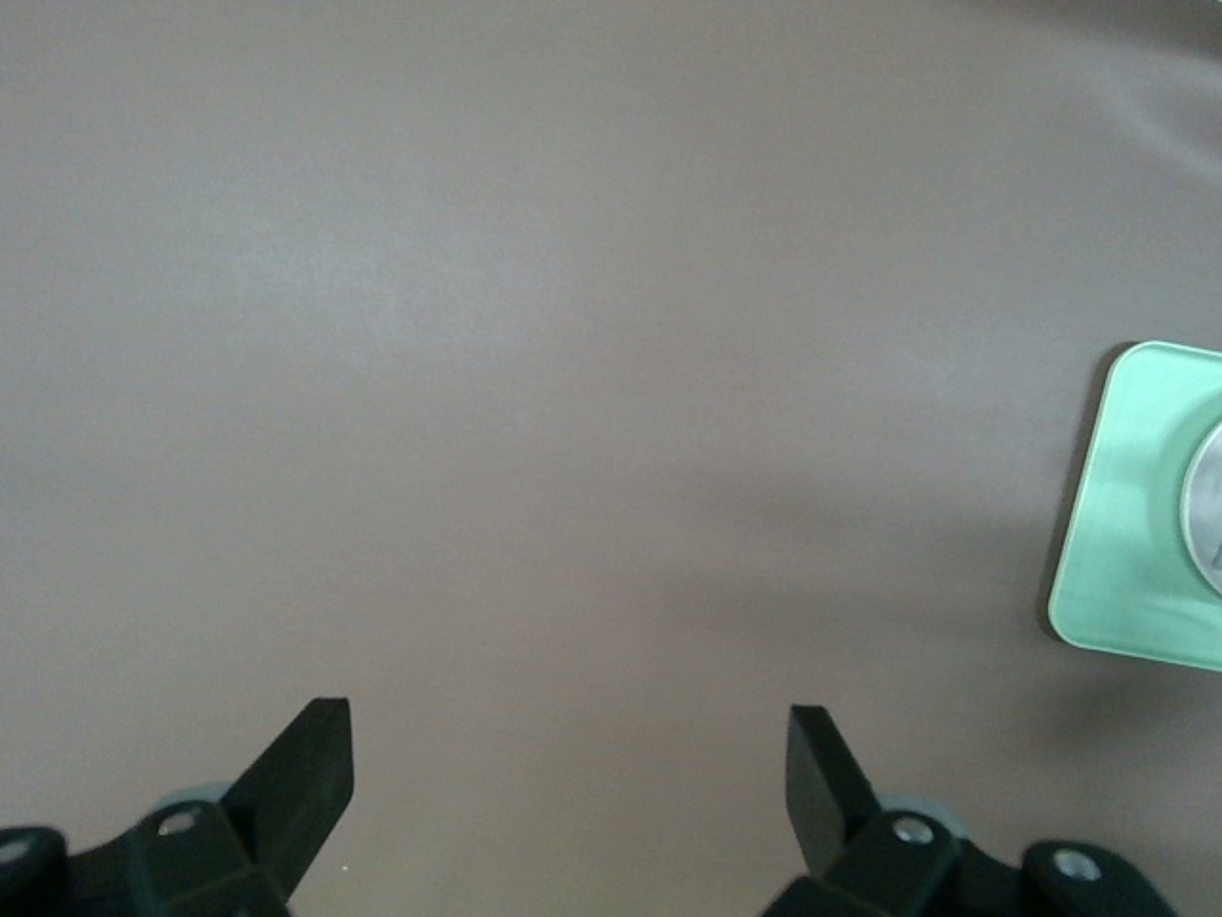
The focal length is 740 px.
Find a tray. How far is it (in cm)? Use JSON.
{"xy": [1127, 526], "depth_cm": 62.9}
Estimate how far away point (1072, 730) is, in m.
0.652
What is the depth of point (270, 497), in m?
0.616
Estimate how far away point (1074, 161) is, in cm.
59.8
